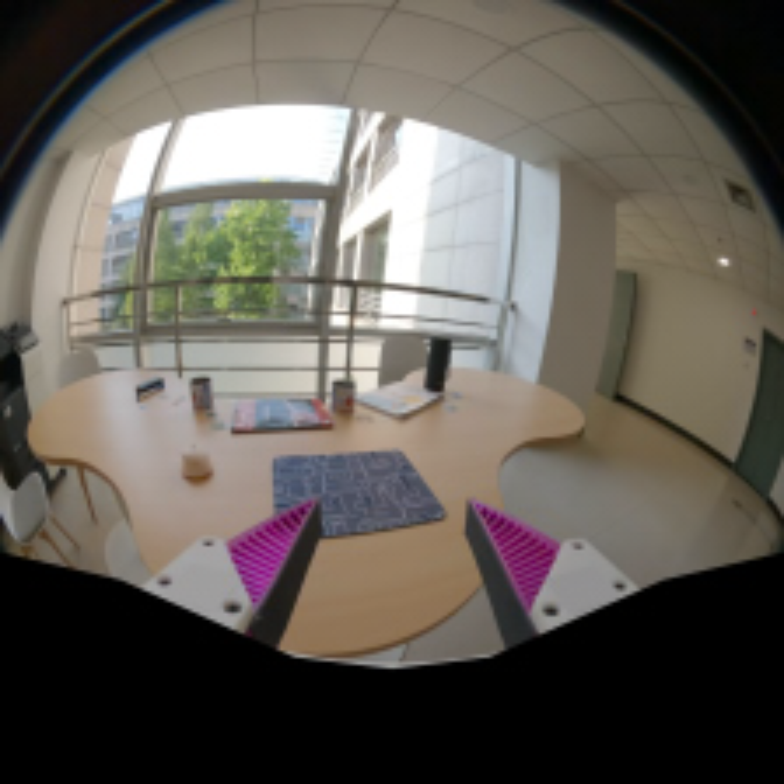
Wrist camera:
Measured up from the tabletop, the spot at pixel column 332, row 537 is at 0.0 cm.
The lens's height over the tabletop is 37.6 cm.
